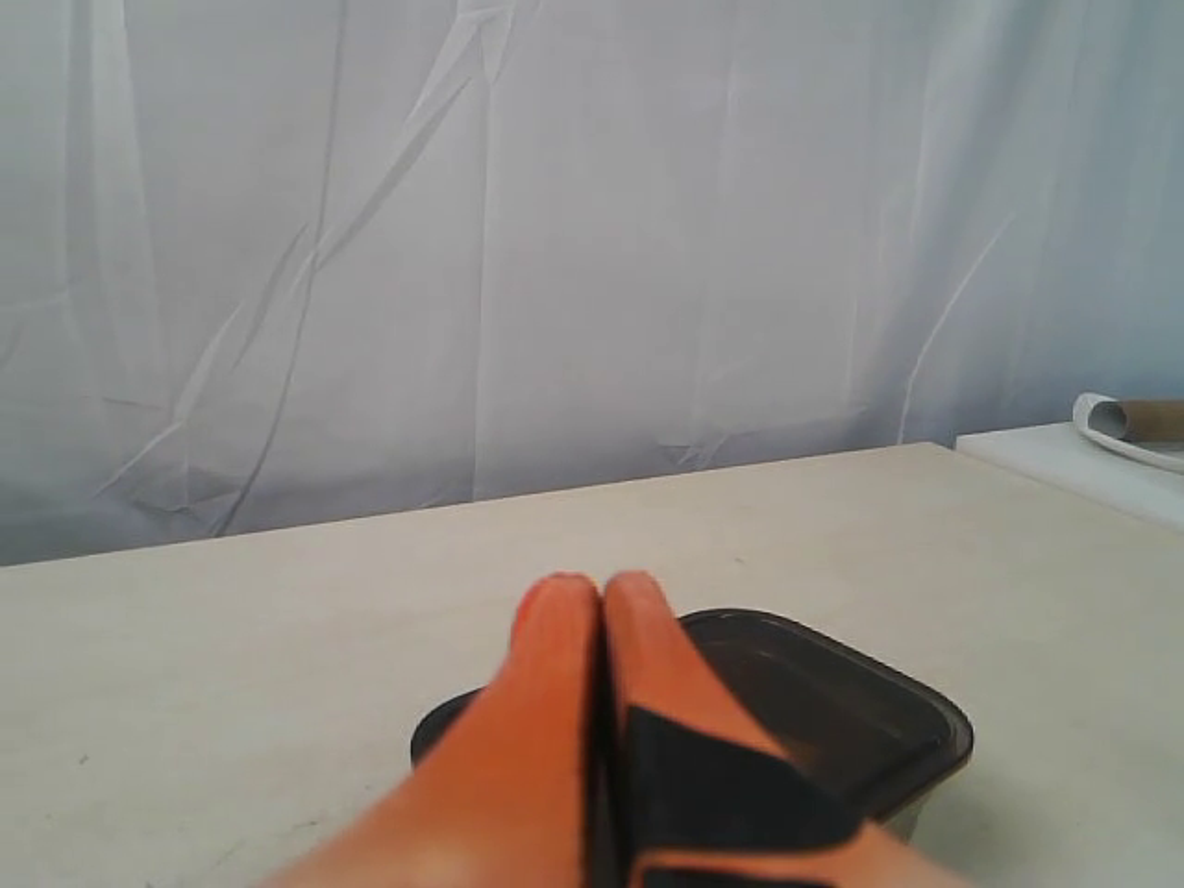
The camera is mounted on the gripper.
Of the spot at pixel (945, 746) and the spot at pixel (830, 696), the spot at pixel (830, 696) is lower.
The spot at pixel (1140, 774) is 0.0 inches above the table.
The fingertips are 9.6 inches off the table.
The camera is 12.0 inches above the table.
